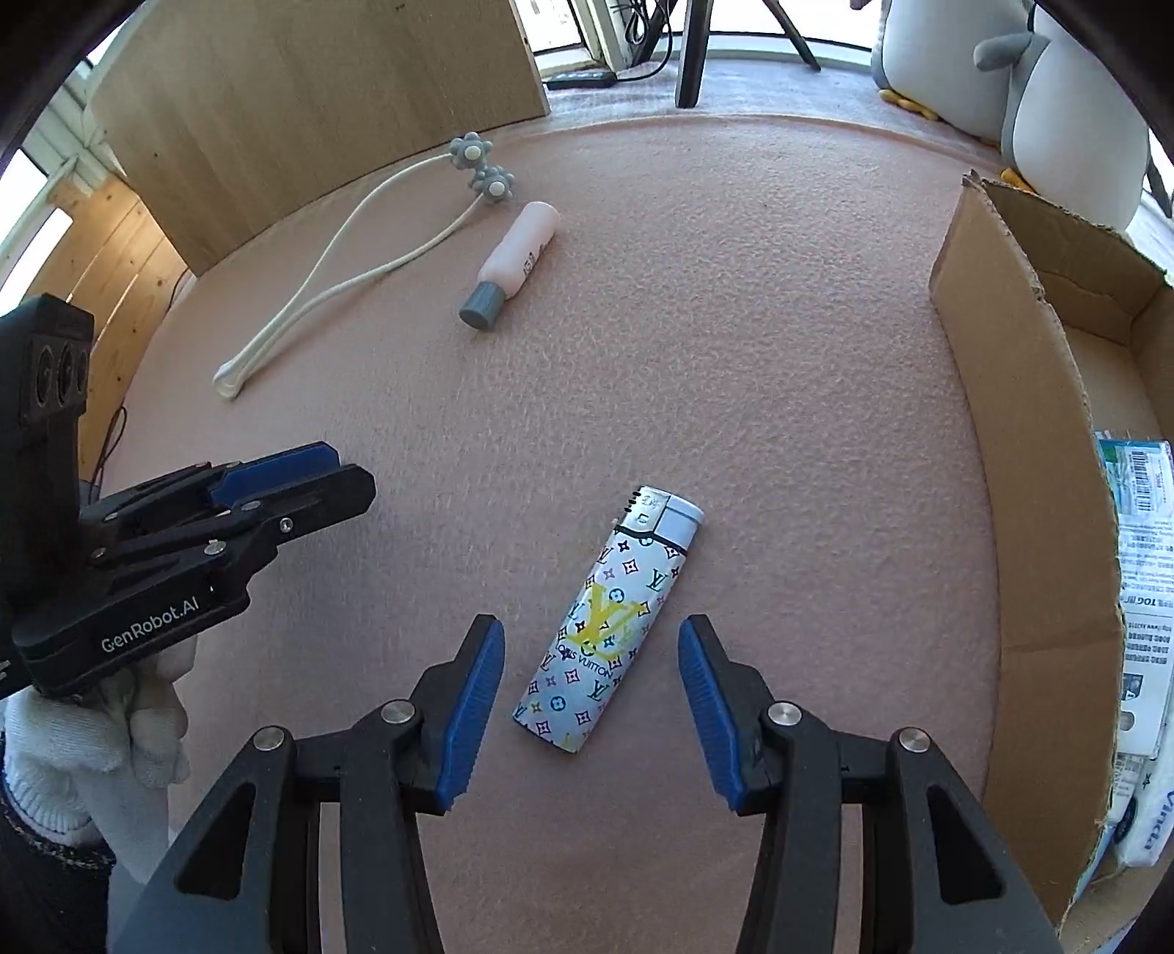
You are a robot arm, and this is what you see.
[request] How much jaw opening does the patterned lighter require? In m, please.
[reply] 0.02
